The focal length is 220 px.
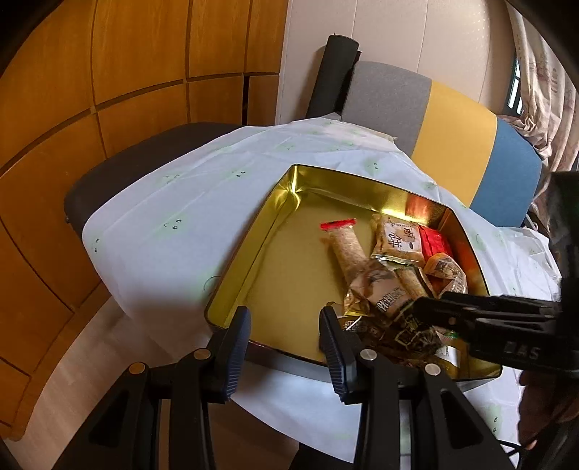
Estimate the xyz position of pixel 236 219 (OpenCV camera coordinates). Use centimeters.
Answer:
(-6.4, -4.5, 29.7)

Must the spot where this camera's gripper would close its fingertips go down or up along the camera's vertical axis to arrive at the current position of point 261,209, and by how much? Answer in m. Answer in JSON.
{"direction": "up", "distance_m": 0.081}

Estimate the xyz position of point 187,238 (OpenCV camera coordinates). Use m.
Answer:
(-0.122, -0.018, 0.265)

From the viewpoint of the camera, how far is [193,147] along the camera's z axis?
0.477 meters

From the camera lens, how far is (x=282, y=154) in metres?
0.457

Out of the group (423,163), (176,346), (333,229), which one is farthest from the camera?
(423,163)

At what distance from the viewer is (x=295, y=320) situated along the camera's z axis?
8.04 inches

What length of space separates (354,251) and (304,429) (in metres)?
0.182

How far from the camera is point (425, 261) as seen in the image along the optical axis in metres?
0.240

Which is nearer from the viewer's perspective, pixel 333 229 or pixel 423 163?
pixel 333 229

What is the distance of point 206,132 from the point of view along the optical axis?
55.8cm

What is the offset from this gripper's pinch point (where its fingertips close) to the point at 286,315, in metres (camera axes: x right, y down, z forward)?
(0.003, 0.026, 0.077)

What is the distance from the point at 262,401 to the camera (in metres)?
0.154

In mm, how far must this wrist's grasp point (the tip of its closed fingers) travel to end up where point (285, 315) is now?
81

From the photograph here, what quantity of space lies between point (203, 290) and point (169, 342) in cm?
6.5

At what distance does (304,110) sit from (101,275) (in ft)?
4.648

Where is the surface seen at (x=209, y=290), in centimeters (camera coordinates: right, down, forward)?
(-7.6, 3.9, 21.9)

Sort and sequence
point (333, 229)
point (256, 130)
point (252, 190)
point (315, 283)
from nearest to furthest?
point (315, 283), point (333, 229), point (252, 190), point (256, 130)

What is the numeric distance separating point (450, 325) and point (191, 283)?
235 mm

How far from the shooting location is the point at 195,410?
0.160 ft

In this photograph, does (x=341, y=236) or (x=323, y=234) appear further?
(x=323, y=234)

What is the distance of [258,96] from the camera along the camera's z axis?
3.437 feet

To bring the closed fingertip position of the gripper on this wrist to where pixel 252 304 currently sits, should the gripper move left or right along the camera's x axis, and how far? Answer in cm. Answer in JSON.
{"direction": "left", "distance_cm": 3.1}

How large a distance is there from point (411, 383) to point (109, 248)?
1.155 feet

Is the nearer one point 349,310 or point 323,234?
point 349,310

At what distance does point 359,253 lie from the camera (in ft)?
0.758

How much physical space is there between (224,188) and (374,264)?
0.867 ft
